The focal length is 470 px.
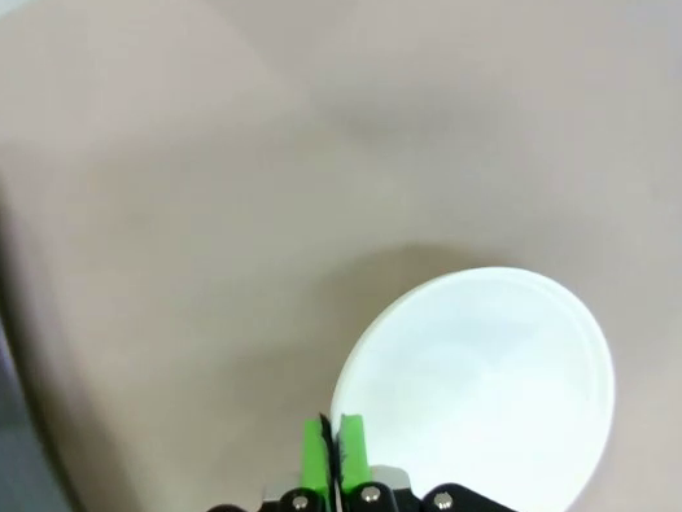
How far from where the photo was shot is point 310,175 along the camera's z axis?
0.199 meters

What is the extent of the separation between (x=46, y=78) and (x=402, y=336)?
19.2cm

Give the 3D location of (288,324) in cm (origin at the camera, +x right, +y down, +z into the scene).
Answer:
(-2.3, 3.1, 20.8)

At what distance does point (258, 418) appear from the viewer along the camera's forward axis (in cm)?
21.2

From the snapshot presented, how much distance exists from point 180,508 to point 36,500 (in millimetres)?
88

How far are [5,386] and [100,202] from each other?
4.47 inches

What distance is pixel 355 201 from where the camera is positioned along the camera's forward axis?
203 mm

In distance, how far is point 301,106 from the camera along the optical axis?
19.4 centimetres

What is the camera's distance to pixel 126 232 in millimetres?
193

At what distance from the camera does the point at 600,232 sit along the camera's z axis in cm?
22.2

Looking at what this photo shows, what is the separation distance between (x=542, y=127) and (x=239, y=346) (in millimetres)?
177

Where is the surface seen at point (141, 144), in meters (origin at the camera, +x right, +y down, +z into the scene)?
(-0.086, -0.049, 0.188)

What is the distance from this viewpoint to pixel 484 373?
0.565 feet

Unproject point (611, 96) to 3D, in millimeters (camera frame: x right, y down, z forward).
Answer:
(145, -84, 212)

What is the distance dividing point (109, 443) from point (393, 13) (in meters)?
0.250

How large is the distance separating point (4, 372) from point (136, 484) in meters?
0.091

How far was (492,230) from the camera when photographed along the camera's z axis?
213mm

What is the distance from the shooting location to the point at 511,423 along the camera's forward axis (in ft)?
0.569
